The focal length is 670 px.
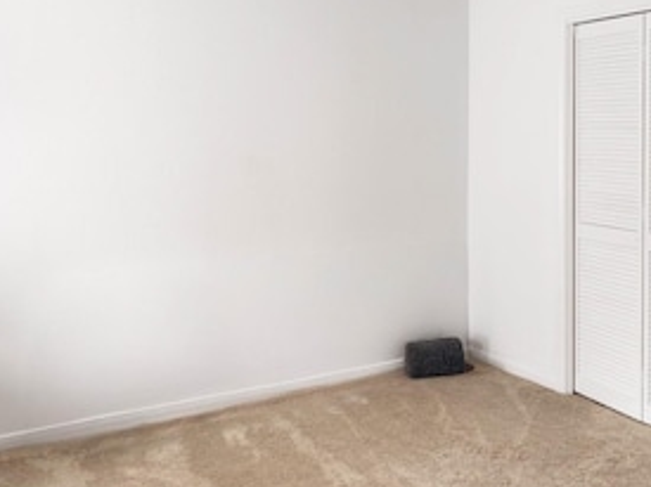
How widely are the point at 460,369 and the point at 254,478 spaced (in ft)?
5.52

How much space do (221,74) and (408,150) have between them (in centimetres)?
130

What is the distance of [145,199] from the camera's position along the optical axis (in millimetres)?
3306

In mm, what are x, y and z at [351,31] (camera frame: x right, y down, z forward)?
(148, -1245, 3787)

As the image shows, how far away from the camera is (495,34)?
4087 millimetres

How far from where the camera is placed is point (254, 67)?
3505mm

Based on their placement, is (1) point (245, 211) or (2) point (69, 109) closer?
(2) point (69, 109)

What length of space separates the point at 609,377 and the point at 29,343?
9.64 ft

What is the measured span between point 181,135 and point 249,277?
851mm

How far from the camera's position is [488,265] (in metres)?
4.34

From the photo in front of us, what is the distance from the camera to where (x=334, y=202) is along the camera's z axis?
388cm

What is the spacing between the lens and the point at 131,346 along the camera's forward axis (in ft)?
11.0

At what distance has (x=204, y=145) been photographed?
135 inches

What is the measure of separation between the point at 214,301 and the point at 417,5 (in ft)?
7.06

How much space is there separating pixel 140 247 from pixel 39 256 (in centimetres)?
47

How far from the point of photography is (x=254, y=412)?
3.62 meters

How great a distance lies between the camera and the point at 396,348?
424cm

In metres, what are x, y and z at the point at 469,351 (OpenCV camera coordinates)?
(0.93, 0.67, 4.50)

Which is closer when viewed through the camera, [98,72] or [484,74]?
[98,72]

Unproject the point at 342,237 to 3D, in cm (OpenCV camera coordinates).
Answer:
(9, -5, 394)

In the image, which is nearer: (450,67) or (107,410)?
(107,410)
